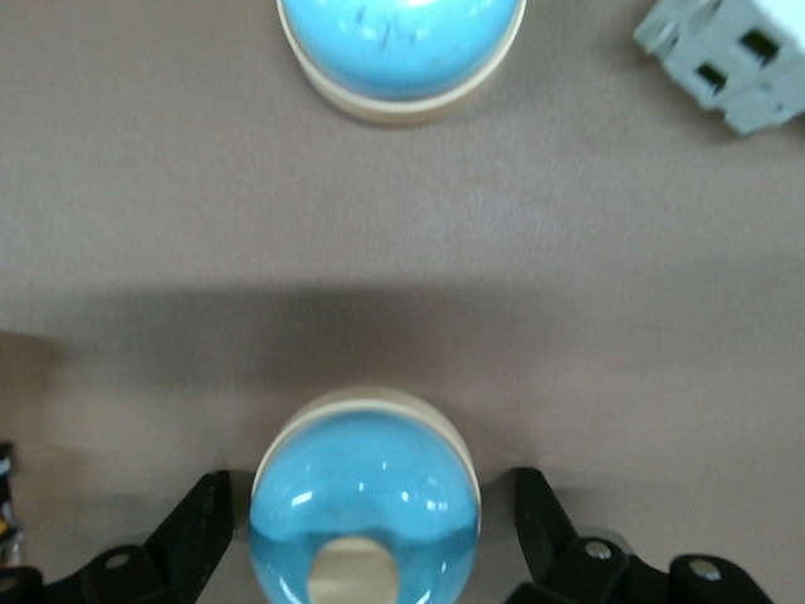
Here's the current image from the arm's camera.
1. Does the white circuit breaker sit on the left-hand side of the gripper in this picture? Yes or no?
No
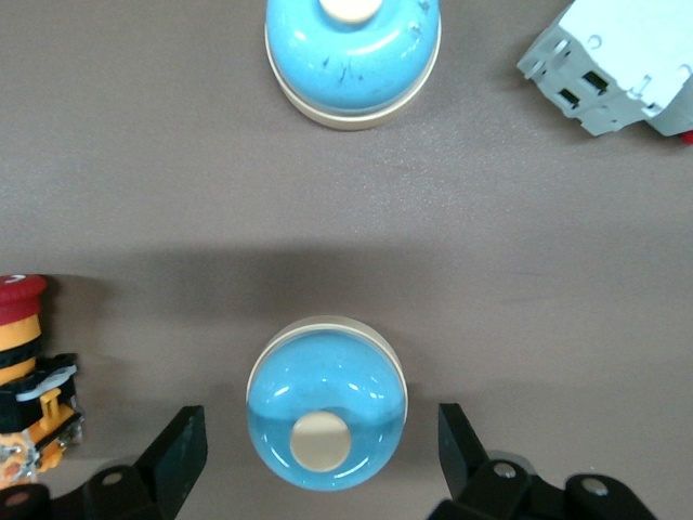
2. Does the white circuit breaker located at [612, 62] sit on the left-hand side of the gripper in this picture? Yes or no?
No
